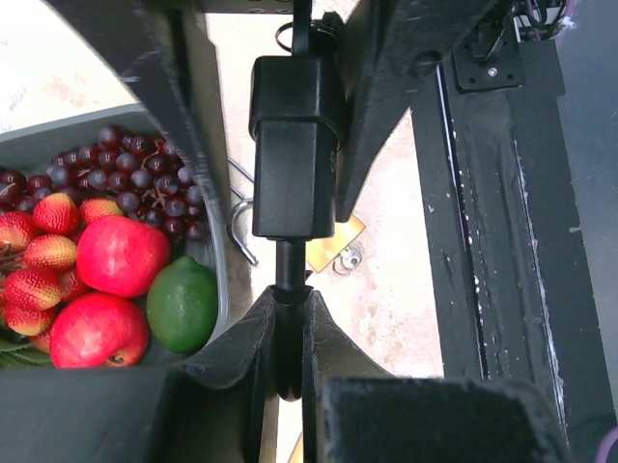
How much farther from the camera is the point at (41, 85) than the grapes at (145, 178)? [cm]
Roughly 8.3 cm
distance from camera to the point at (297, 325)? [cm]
Roughly 10.9 cm
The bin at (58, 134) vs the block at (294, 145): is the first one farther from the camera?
Yep
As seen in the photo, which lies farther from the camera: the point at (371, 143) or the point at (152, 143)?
The point at (152, 143)
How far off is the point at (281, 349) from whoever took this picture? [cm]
Roughly 11.0 cm
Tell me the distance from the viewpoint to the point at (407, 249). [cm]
Roughly 38.4 cm
